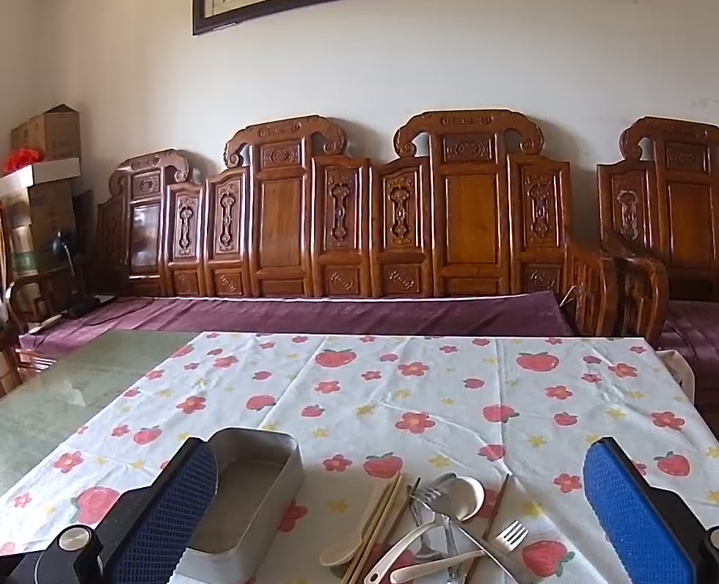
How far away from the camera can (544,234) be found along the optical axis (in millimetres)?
1428

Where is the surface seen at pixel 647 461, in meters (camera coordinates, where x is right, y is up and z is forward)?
(0.366, -0.215, 0.464)

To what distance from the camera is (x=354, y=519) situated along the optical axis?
0.455 metres

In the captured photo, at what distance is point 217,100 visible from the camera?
68.24 inches

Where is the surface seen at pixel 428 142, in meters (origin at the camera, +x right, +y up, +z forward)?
(0.235, 0.527, 1.517)

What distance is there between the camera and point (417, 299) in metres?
1.499

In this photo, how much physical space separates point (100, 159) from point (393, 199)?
5.082 feet

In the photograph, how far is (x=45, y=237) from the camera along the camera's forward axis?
5.760 ft

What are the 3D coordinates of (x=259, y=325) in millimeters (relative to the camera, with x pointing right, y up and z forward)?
(-316, -103, 1402)

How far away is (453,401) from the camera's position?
2.223ft

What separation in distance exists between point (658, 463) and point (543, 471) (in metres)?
0.160

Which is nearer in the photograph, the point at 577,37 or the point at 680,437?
the point at 680,437

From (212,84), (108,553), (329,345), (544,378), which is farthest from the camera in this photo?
(212,84)

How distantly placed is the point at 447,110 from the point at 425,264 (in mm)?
566

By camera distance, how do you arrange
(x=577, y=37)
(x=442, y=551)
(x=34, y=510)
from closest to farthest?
(x=442, y=551) → (x=34, y=510) → (x=577, y=37)

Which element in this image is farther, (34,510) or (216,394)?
(216,394)

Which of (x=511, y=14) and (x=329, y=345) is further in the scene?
(x=511, y=14)

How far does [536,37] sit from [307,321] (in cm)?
127.4

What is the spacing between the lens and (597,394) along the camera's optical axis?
638 millimetres

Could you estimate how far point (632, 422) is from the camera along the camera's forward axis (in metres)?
0.550

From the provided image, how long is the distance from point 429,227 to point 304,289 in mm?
512

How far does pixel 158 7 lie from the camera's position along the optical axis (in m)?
1.688

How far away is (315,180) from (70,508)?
4.562ft
